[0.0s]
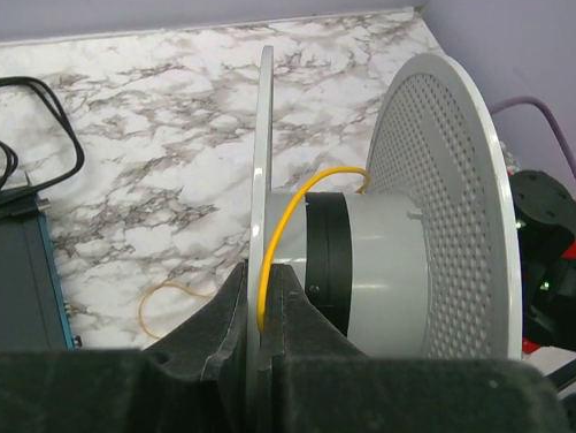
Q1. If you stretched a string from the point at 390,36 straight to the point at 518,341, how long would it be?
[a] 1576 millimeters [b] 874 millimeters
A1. b

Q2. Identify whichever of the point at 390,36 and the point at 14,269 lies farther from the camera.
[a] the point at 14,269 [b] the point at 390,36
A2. b

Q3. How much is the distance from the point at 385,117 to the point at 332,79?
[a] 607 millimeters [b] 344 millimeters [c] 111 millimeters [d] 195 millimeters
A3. a

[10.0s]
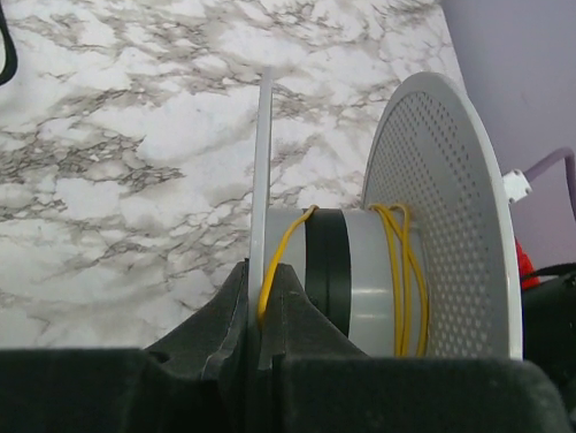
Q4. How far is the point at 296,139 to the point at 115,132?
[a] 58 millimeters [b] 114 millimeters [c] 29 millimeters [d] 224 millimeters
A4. d

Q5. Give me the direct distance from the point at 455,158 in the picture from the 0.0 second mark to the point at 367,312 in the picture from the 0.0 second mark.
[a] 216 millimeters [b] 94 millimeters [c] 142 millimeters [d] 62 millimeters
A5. d

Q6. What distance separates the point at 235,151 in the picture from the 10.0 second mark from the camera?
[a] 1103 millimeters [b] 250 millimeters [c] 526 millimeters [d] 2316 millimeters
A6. c

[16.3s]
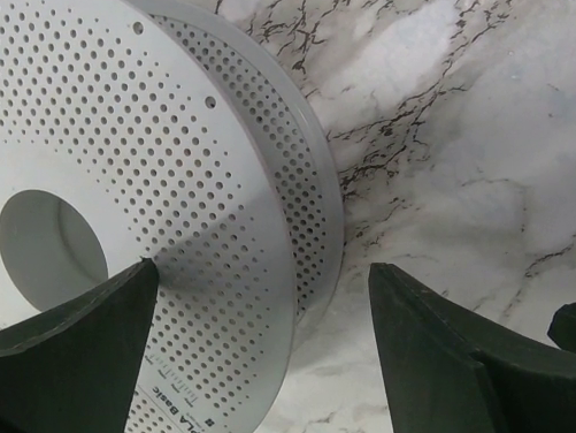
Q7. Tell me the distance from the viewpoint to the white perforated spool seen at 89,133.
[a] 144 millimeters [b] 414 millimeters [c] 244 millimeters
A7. a

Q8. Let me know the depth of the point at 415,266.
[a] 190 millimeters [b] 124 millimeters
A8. a

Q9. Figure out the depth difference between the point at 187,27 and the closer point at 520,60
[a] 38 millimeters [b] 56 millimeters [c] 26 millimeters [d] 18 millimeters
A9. a

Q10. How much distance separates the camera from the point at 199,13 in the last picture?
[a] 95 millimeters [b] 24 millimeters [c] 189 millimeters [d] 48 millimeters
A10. c

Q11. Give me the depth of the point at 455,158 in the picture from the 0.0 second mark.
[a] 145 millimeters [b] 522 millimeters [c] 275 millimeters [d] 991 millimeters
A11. a

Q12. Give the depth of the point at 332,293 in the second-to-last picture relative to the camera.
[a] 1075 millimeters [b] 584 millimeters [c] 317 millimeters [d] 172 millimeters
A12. d

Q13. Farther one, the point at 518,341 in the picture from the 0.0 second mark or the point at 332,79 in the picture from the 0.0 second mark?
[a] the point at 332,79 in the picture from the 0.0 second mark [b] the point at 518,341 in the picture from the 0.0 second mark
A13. a

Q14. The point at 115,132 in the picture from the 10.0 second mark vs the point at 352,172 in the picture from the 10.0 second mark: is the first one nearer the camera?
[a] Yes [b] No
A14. a

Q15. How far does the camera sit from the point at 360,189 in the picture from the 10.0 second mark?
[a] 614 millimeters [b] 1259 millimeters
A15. a

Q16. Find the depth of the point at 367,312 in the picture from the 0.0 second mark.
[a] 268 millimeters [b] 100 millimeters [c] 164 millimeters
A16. c

